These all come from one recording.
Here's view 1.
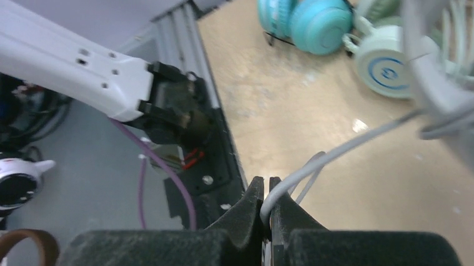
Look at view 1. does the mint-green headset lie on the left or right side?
right
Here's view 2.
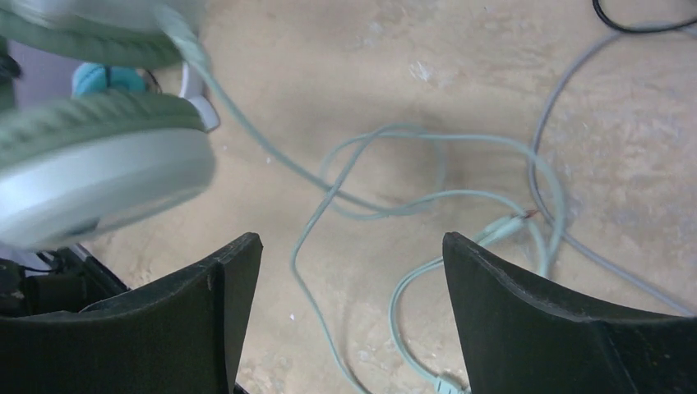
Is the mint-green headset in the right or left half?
left
